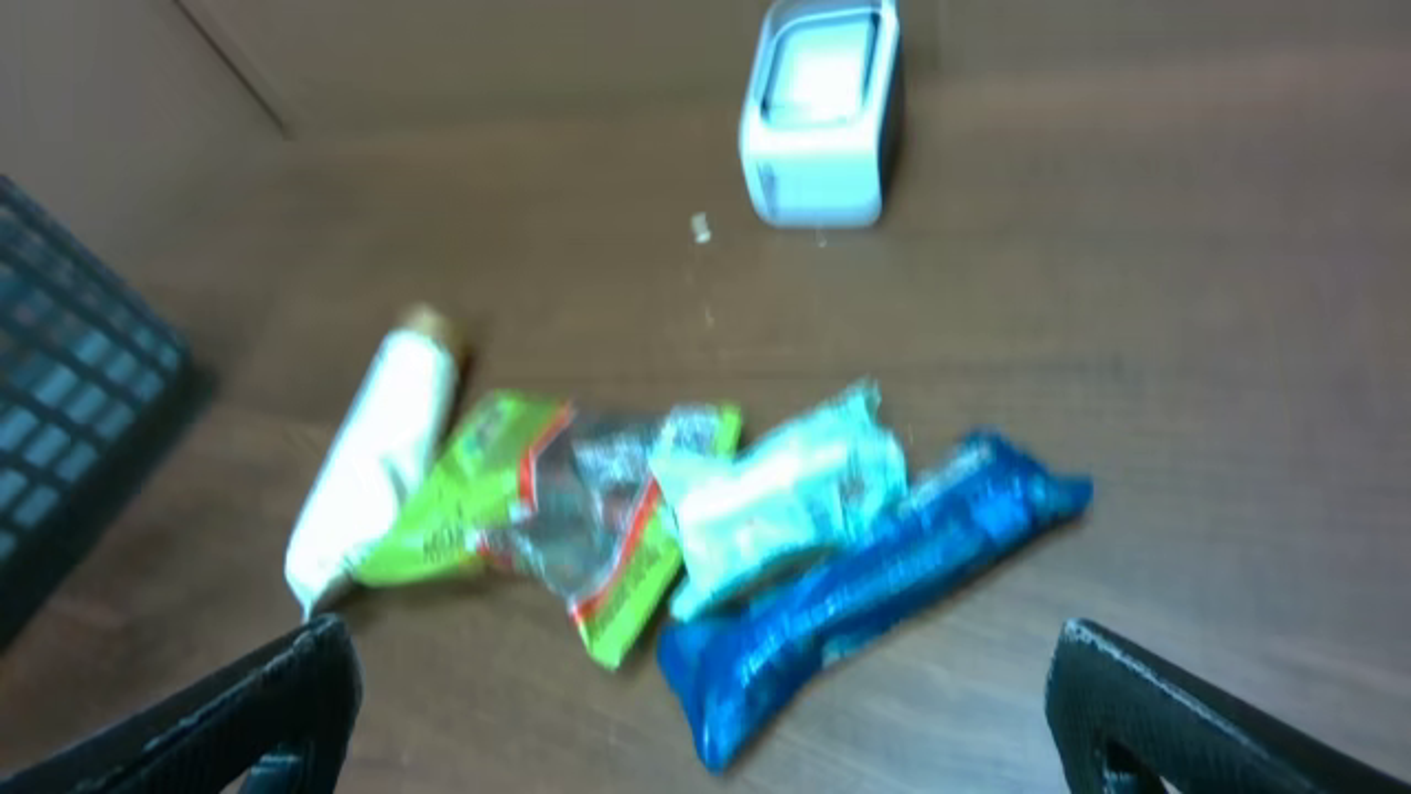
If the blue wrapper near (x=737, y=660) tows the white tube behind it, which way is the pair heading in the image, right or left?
right
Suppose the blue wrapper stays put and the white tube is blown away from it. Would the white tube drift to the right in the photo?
no
